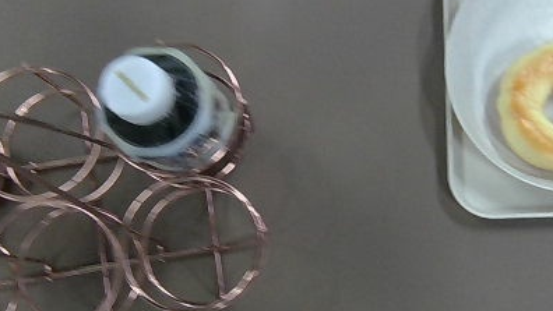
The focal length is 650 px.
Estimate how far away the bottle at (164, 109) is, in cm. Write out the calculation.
Actual size ≈ 5.9 cm
Opposite edges: (121, 150), (204, 73)
Size in the image = √((204 - 121)² + (150 - 73)²) = 113 px
Depth = focal length · actual size / size in the image = 650 · 5.9 / 113 = 33.9 cm
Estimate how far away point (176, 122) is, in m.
0.327
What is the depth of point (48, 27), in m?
0.516
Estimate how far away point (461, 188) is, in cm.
51.1
